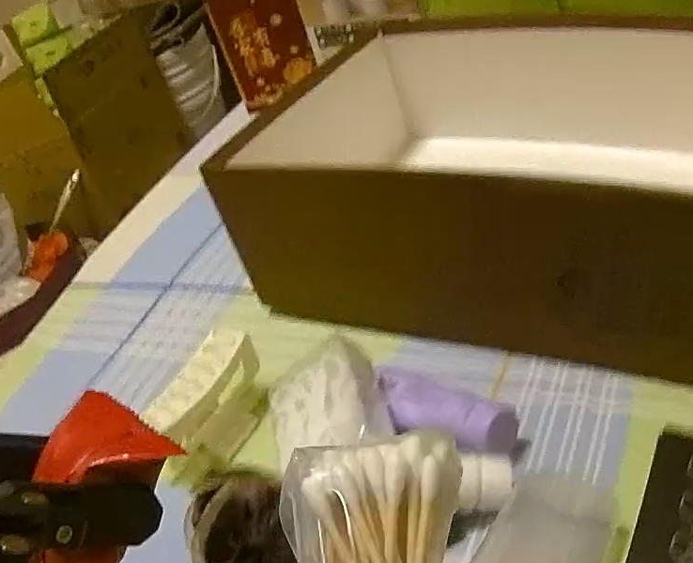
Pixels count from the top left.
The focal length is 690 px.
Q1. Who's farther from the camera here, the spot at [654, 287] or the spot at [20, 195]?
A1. The spot at [20, 195].

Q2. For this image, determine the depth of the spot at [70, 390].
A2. Approx. 48.6 cm.

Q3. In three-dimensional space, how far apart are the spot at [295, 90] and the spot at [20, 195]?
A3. Approx. 101.0 cm.

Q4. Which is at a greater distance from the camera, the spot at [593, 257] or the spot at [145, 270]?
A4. The spot at [145, 270].

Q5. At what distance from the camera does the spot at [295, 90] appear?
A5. Approx. 49.6 cm.

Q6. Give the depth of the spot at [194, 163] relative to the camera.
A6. Approx. 75.4 cm.

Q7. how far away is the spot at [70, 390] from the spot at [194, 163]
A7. Approx. 34.1 cm.

